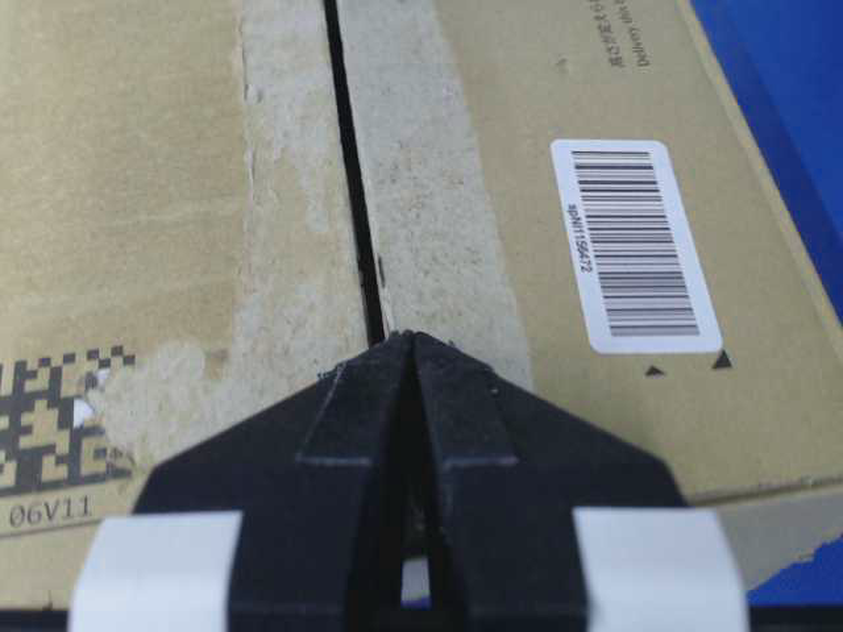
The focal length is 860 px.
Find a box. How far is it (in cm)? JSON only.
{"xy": [466, 88], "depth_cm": 18.9}
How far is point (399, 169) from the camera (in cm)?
17.7
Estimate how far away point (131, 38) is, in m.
0.19
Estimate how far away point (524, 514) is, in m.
0.09
